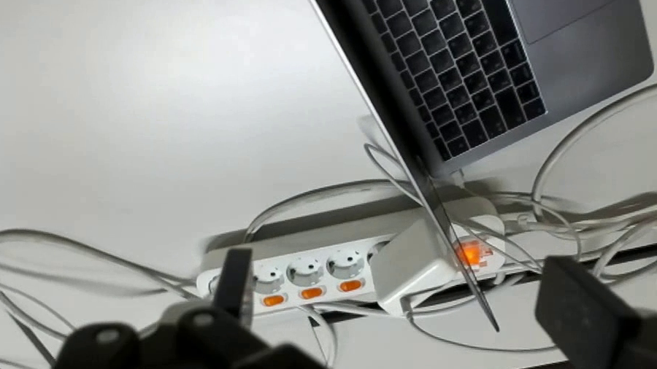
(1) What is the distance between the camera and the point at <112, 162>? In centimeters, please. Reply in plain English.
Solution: 52.2 centimeters from the camera.
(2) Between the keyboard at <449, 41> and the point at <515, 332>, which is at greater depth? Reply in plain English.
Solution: The more distant is the point at <515, 332>.
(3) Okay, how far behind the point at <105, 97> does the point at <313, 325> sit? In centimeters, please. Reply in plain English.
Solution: 16.8 centimeters behind.
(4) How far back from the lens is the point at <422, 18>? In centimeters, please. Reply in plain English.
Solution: About 45.8 centimeters.
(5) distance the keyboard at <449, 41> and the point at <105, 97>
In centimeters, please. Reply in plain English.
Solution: 31.1 centimeters or so.
